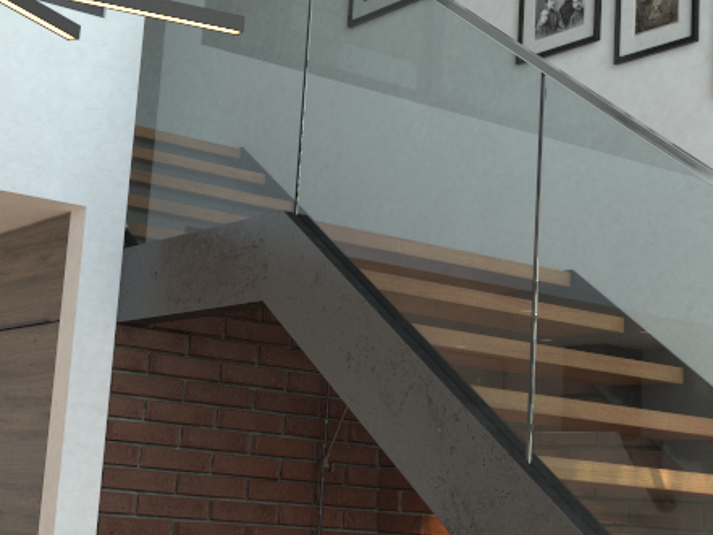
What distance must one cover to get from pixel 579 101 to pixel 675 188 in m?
0.39

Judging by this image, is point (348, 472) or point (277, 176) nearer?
point (277, 176)

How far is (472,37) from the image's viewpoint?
3728 mm

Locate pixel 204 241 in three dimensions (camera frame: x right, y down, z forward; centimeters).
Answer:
(-49, -8, 463)

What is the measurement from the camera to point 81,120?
16.6 feet

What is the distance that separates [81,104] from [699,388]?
2.81 m

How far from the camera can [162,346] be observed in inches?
203

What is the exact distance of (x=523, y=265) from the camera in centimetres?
344

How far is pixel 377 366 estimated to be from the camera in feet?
12.4

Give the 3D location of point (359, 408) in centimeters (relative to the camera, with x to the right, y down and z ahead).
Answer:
(1, 37, 381)

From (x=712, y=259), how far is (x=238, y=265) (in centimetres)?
181

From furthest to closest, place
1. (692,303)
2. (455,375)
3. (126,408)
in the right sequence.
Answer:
(126,408) > (455,375) > (692,303)

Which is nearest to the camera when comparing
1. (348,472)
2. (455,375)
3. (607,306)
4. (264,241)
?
(607,306)

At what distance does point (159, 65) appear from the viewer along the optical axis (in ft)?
17.0

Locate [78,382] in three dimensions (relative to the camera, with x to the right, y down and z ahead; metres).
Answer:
(-0.97, 0.40, 4.95)

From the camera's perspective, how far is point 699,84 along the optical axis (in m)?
4.63

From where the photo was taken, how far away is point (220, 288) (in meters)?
4.50

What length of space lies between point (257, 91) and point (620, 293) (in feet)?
5.83

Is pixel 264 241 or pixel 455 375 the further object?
pixel 264 241

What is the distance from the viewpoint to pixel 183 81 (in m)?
5.01

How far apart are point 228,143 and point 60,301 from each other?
926 mm

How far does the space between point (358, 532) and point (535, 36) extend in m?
2.01

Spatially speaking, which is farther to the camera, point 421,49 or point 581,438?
point 421,49
